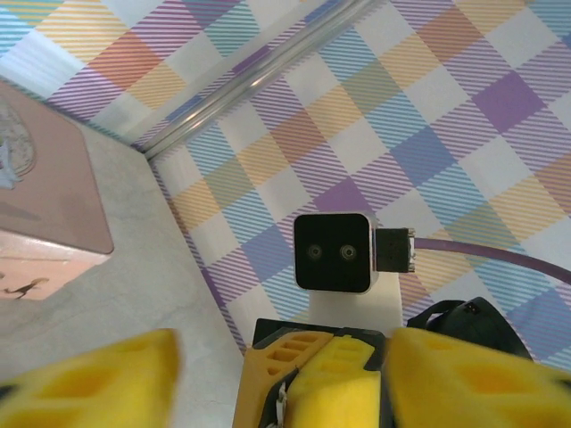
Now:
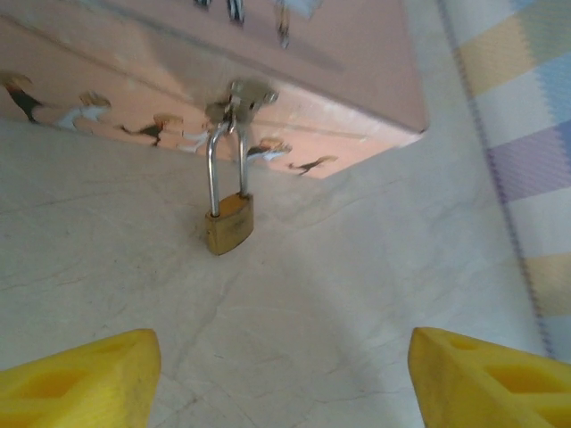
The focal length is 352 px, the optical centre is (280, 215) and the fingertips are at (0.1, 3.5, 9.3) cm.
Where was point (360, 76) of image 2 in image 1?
[54, 222]
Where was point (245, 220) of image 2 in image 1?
out of view
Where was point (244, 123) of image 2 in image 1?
out of view
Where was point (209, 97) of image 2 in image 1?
out of view
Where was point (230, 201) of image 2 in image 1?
out of view
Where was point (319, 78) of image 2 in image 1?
[18, 224]
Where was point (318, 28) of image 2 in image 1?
[19, 195]
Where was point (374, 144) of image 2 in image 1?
[76, 265]
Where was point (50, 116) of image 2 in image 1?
out of view
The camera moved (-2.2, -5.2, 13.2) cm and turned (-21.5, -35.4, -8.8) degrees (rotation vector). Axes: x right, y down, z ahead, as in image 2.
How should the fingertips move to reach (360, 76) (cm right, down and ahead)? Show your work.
Match in image 1: (54, 222)
Lens distortion: too large to triangulate
Depth ≈ 17.9 cm
Right of the camera = (x - centre x) * depth / focal length = (360 - 280) * 17.9 / 352 = 4.1 cm
Down from the camera = (y - centre y) * depth / focal length = (76 - 215) * 17.9 / 352 = -7.1 cm
Offset = (right, down, depth) - fingertips = (4.1, -7.1, 17.9) - (0.1, 3.5, 9.3) = (4.0, -10.6, 8.6) cm
Would closing now pinch that exact spot? no
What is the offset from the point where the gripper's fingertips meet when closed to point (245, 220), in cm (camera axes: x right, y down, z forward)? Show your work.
Match in image 1: out of view, so can't triangulate
Depth ≈ 19.5 cm
Right of the camera = (x - centre x) * depth / focal length = (245 - 280) * 19.5 / 352 = -1.9 cm
Down from the camera = (y - centre y) * depth / focal length = (220 - 215) * 19.5 / 352 = 0.3 cm
Offset = (right, down, depth) - fingertips = (-1.9, 0.3, 19.5) - (0.1, 3.5, 9.3) = (-2.0, -3.2, 10.2) cm
Would closing now pinch that exact spot? no
